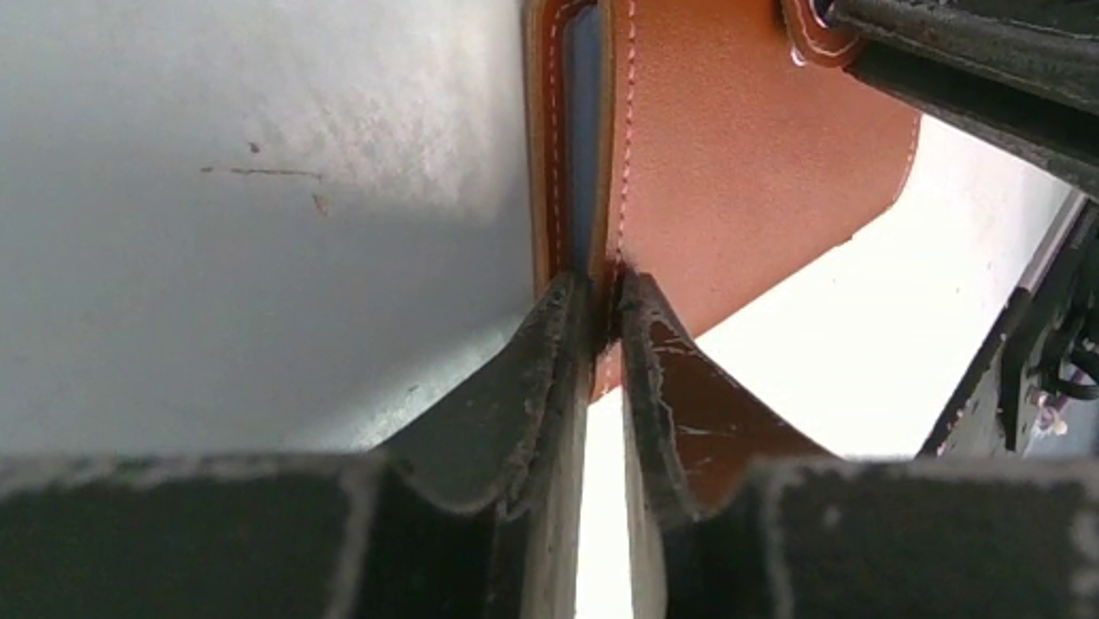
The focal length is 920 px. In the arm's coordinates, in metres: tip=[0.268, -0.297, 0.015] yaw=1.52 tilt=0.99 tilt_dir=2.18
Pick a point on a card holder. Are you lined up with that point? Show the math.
Card holder: pixel (725, 135)
Spot straight below the gripper: (561, 274)
Error right in the picture ~ 0.024 m
Error up in the picture ~ 0.022 m
Picture right, in the arm's axes = (cos(yaw), sin(yaw)) = (cos(1.52), sin(1.52)) = (0.051, 0.999)
Picture up, in the arm's axes = (-sin(yaw), cos(yaw)) = (-0.999, 0.051)
Move = error right * picture right + error up * picture up = 0.024 * (0.051, 0.999) + 0.022 * (-0.999, 0.051) = (-0.021, 0.025) m
New position = tip + move = (0.268, -0.297) + (-0.021, 0.025) = (0.247, -0.272) m
Distance to move = sqrt((-0.021)**2 + 0.025**2) = 0.033 m
Lined up (within 0.02 m)? 0.033 >= 0.02, so no
